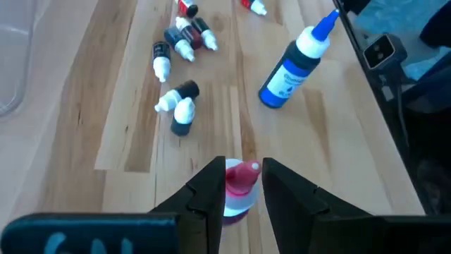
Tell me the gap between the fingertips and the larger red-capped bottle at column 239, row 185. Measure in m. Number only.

0.010

